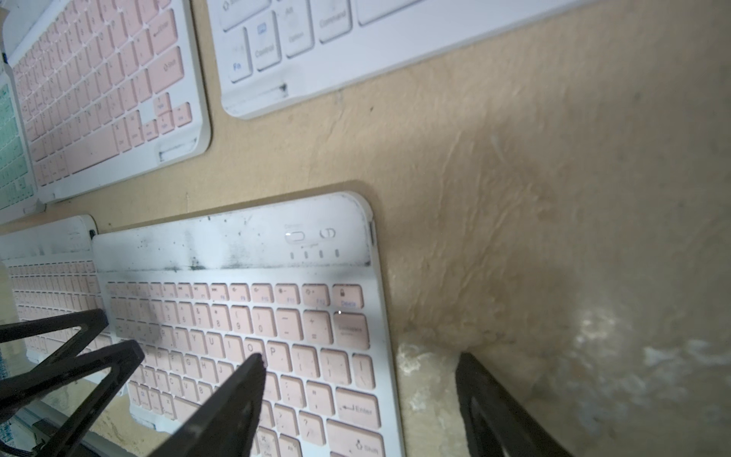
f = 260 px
Tell which is farther away: the point at (506, 282) or the point at (217, 72).
The point at (217, 72) sits farther back.
How far does the point at (229, 302) lie from the point of view of this shot? A rough figure will do.
About 15 cm from the camera.
depth of the point at (174, 95)
A rough figure will do.
Roughly 14 cm.
which one closer to camera, the point at (141, 233) or the point at (569, 204)?
The nearer one is the point at (569, 204).
